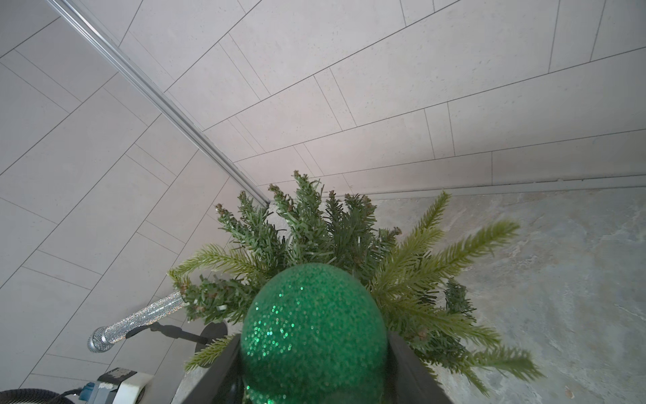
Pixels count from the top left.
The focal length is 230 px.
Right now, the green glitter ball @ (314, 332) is 3 centimeters from the gripper tips.
